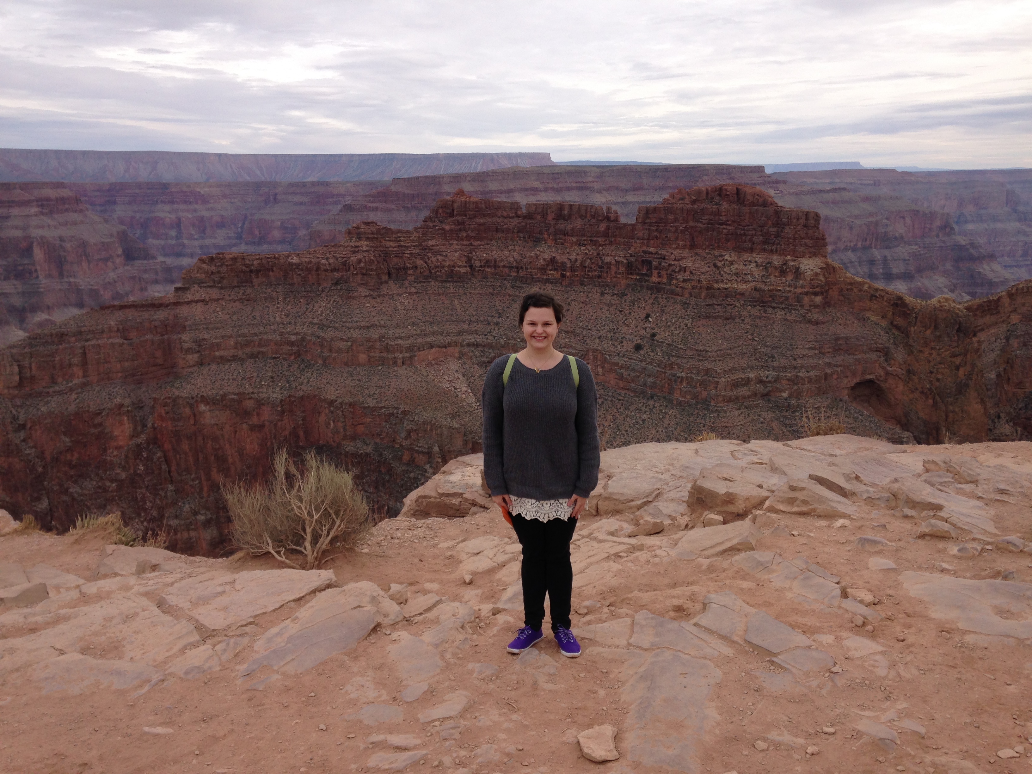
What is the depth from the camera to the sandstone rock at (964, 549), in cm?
580.3
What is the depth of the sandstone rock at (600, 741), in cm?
366.0
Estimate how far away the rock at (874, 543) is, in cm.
593.8
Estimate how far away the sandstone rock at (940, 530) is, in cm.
612.6
